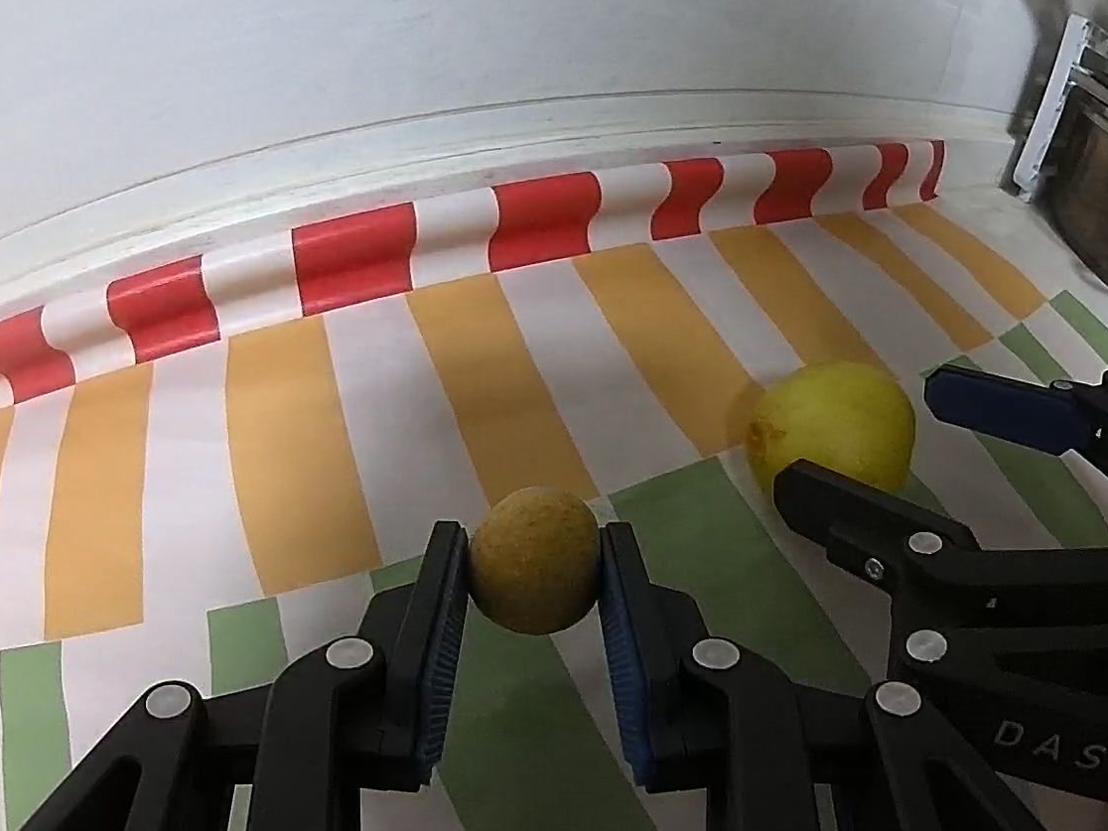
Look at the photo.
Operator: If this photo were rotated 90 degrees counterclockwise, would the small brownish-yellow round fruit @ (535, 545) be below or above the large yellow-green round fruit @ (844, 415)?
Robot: below
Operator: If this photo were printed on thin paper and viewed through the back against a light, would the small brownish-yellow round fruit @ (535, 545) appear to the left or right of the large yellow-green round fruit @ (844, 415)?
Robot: right
